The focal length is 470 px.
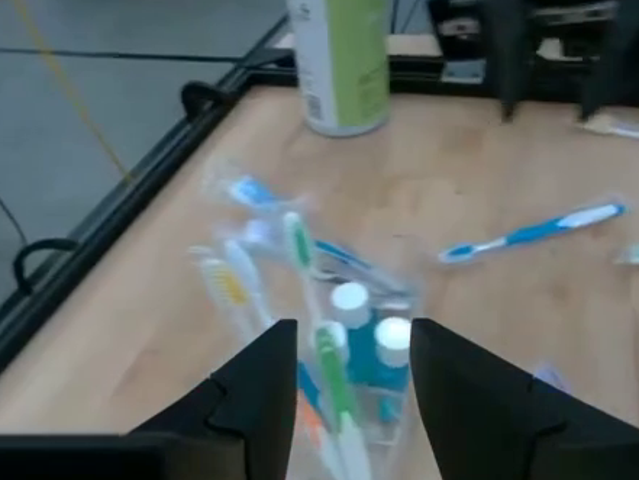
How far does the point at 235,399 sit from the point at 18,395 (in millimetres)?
416

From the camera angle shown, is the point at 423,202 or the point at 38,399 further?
the point at 423,202

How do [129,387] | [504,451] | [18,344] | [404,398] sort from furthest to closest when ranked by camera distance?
[18,344] → [129,387] → [404,398] → [504,451]

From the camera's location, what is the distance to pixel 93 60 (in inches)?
121.84

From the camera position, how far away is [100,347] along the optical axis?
41.0 centimetres

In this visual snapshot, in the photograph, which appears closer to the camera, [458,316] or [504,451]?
[504,451]

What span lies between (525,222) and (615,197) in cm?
9.2

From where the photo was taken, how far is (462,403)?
0.08 m

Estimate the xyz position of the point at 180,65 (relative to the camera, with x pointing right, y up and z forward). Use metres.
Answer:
(-0.849, 1.057, 2.856)

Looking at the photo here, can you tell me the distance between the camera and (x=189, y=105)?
0.68 meters

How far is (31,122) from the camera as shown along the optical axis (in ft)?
8.53

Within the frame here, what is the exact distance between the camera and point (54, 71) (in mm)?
3071

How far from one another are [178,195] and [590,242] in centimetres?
43.0

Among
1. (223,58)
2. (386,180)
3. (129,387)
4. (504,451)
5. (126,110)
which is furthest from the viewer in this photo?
(223,58)

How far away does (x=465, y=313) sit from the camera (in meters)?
0.39

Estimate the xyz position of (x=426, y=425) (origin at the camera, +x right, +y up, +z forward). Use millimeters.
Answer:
(22, -38, 95)

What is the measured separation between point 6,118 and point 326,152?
2862 mm

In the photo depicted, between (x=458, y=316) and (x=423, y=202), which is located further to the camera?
(x=423, y=202)

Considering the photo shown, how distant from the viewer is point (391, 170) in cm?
52.9

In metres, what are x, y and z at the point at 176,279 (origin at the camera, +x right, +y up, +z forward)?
(-0.141, -0.039, 0.457)

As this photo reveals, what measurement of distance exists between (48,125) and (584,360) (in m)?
2.86

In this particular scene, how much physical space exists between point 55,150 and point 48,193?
1.229 feet

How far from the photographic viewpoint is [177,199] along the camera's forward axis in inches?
21.45
